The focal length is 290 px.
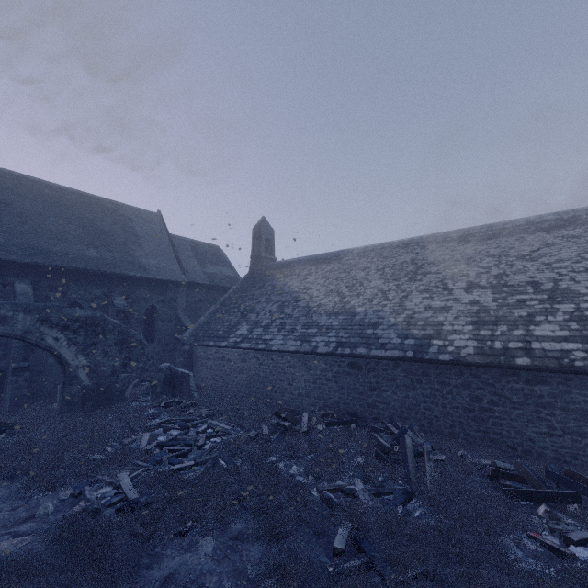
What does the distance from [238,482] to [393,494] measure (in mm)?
3641

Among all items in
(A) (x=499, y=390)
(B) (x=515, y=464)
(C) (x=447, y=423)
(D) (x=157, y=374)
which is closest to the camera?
(B) (x=515, y=464)

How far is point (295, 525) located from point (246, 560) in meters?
1.21

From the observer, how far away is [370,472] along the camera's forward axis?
754 centimetres

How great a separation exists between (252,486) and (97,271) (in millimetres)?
15670

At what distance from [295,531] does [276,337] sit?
972 cm

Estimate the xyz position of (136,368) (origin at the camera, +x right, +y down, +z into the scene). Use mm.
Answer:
(-7612, 3617, 14203)

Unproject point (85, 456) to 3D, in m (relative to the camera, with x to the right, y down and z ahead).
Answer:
(-6.04, 4.71, 8.53)

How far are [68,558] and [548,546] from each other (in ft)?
26.8

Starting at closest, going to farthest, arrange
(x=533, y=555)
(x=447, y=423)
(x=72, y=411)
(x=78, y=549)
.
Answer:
(x=78, y=549) < (x=533, y=555) < (x=447, y=423) < (x=72, y=411)

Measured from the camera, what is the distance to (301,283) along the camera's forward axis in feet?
61.2

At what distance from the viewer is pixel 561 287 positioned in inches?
395

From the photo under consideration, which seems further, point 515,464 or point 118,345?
point 118,345

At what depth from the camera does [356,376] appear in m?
11.8

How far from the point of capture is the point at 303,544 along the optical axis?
5.38m

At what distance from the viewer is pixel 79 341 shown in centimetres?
1265

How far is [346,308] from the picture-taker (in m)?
14.4

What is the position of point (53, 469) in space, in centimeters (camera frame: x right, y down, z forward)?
(-626, 458, 766)

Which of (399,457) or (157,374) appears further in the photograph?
(157,374)

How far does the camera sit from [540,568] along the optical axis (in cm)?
477

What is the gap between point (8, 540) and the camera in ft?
17.7

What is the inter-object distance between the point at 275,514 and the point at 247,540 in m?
0.65
